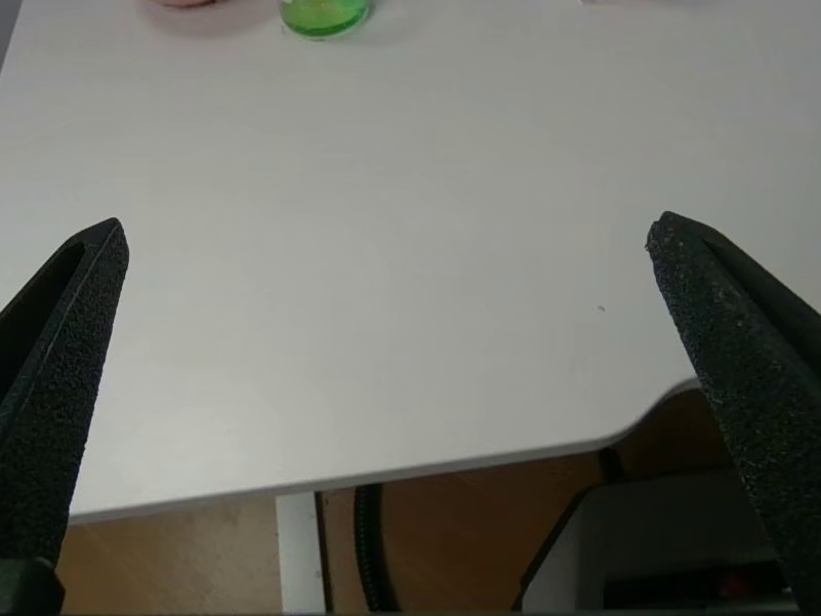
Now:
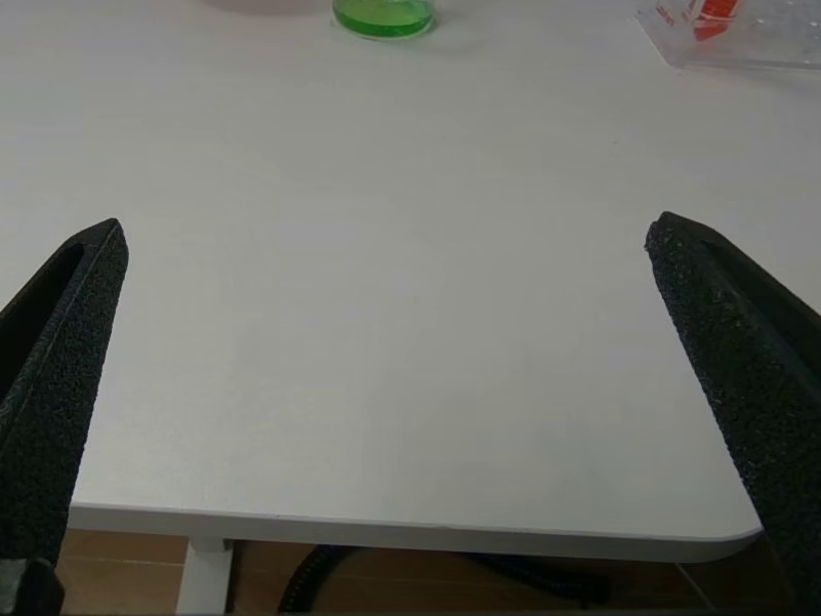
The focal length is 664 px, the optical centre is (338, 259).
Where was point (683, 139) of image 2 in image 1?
[592, 90]
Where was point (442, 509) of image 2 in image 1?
[426, 452]
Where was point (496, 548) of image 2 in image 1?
[467, 467]
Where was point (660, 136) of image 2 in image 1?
[573, 91]
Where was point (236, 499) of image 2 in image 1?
[294, 471]
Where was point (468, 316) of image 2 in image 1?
[430, 301]
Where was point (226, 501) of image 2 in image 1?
[288, 474]
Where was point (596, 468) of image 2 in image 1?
[526, 402]
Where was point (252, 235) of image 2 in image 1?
[261, 266]
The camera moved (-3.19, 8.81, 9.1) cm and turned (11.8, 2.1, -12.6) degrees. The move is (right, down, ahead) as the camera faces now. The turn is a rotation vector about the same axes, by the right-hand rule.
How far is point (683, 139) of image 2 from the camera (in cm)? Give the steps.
Same point in image 1: (592, 90)
Lens distortion: small
With the camera's turn undone = (592, 90) rotated by (-11.8, -2.1, 12.6) degrees = (574, 285)
Parallax in y = 285 − 139 = 146 px
Pixels from centre = 285 − 259 = 26 px
Depth = (focal length × move down − pixels from centre × move ahead) / parallax = (664 × 8.81 − 26 × 9.1) / 146 = (5849.84 − 236.6) / 146 = 5613.24 / 146 = 38.4 cm
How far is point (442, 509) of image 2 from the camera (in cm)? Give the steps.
Same point in image 1: (426, 452)
Lens distortion: small
With the camera's turn undone = (426, 452) rotated by (-11.8, -2.1, 12.6) degrees = (344, 624)
Parallax in y = 624 − 509 = 115 px
Pixels from centre = 624 − 259 = 365 px
Depth = (focal length × move down − pixels from centre × move ahead) / parallax = (664 × 8.81 − 365 × 9.1) / 115 = (5849.84 − 3321.5) / 115 = 2528.34 / 115 = 22.0 cm
